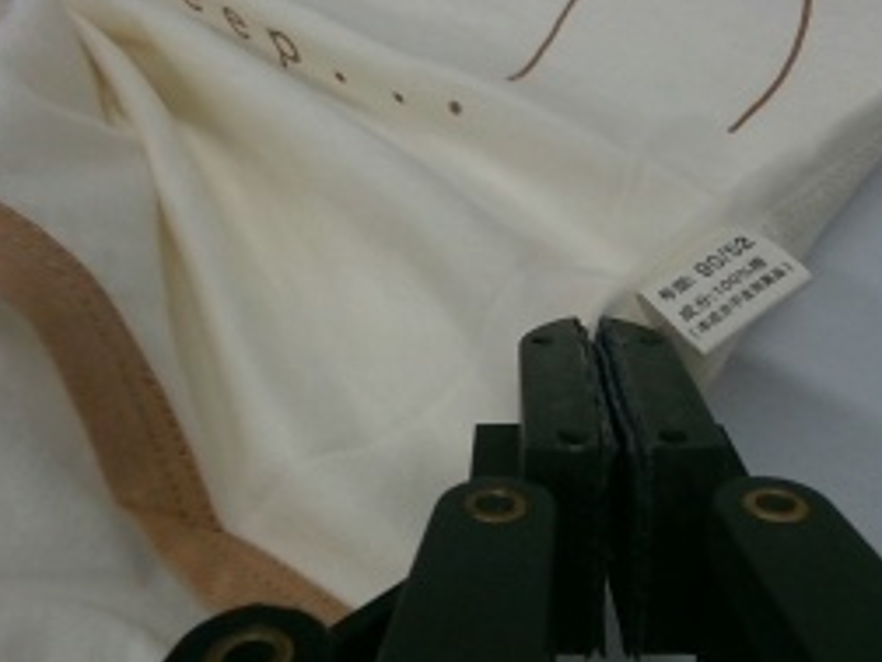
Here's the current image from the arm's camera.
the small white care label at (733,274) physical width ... 12 mm
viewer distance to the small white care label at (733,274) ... 98 mm
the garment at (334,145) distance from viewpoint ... 133 mm
